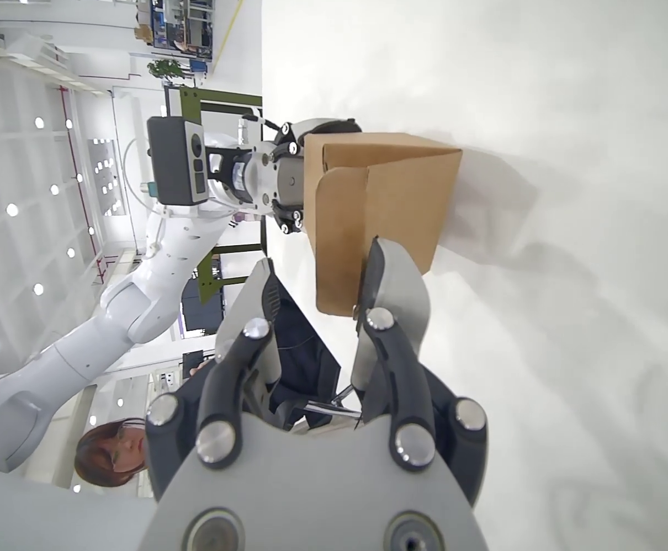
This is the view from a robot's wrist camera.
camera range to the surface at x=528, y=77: 13 cm
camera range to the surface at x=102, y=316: 43 cm
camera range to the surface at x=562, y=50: 12 cm
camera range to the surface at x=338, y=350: 41 cm
